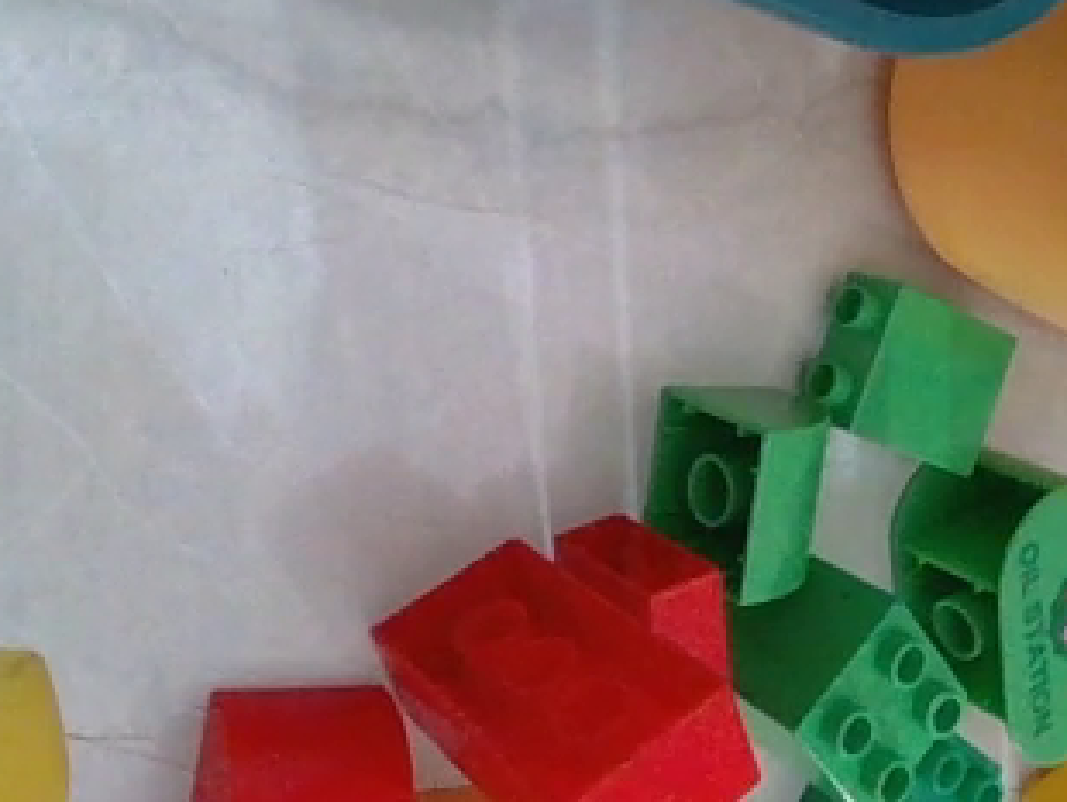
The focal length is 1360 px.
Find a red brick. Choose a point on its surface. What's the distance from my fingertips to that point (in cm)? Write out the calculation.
Where the fingertips would meet: pixel (573, 718), depth ≈ 9.3 cm
Red brick: pixel (555, 679), depth ≈ 20.8 cm
Forward = object depth − fingertip depth = 20.8 − 9.3 = 11.5 cm
Right of the fingertips ≈ -0.2 cm
Down from the fingertips ≈ 3.7 cm
Distance = √(forward² + right² + down²) = √(11.5² + (-0.2)² + 3.7²) = 12.1 cm
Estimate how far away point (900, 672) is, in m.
0.247
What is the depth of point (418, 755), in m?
0.242
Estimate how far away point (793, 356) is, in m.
0.276
